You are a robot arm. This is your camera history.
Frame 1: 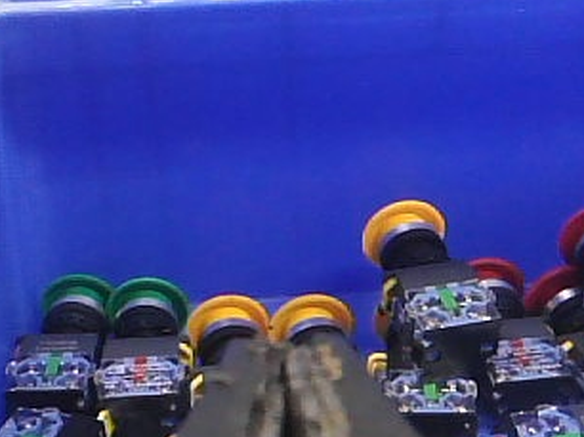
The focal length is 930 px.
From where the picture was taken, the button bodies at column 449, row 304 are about 37.5 cm away.
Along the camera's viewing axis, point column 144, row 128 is 42.9 cm out.
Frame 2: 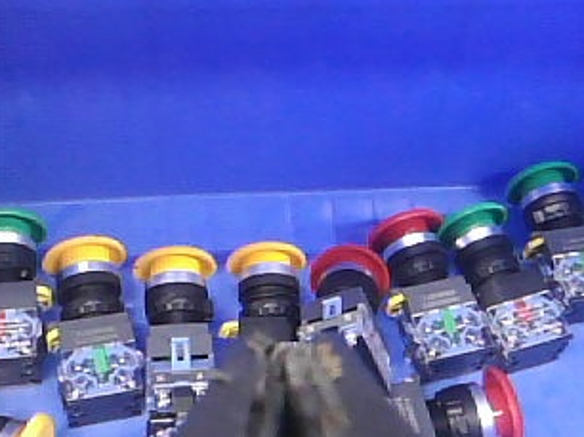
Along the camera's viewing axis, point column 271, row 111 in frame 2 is 44.2 cm out.
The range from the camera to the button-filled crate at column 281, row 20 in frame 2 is 39.7 cm.
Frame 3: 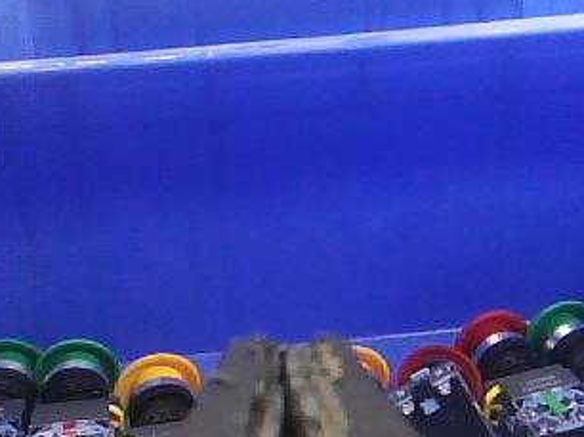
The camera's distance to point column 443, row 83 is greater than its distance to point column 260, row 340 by 31.0 cm.
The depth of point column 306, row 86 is 42.4 cm.
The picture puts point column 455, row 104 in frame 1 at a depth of 43.2 cm.
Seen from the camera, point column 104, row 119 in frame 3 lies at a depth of 41.9 cm.
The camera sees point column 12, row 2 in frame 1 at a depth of 41.4 cm.
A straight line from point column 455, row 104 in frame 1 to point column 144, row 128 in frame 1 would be 14.4 cm long.
